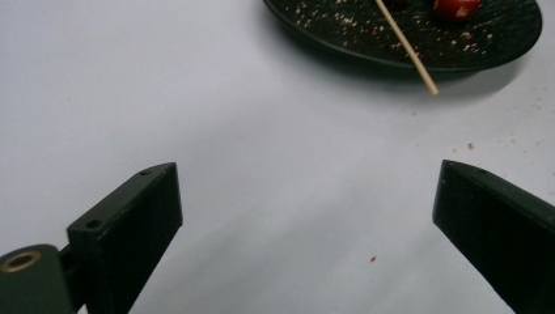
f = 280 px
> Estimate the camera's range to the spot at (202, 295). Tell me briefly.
Roughly 4.4 inches from the viewpoint.
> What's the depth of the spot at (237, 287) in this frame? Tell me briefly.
Depth: 4.4 inches.
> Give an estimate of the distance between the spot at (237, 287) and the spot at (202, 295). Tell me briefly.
Somewhere around 0.5 inches.
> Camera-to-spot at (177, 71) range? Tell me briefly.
Close to 7.3 inches.
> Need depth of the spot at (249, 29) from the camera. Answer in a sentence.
It's 8.5 inches away.
